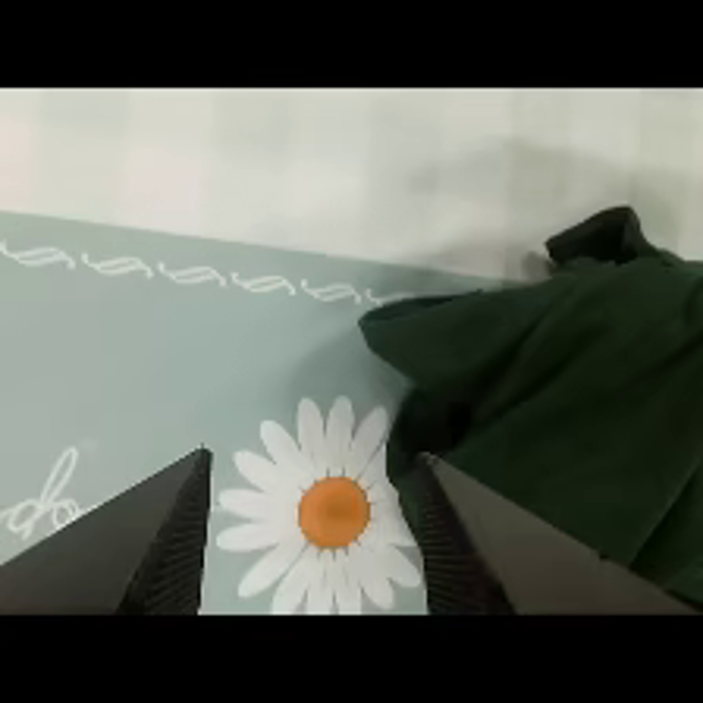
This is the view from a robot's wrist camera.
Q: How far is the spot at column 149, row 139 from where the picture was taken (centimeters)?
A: 35.2 centimetres
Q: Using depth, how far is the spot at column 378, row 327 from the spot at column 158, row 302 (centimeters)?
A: 10.4 centimetres
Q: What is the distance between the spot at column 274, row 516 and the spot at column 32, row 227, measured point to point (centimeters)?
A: 17.6 centimetres
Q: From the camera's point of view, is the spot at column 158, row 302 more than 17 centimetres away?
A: yes
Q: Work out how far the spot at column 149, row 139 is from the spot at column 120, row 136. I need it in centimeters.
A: 1.3 centimetres
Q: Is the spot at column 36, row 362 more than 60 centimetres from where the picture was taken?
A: no
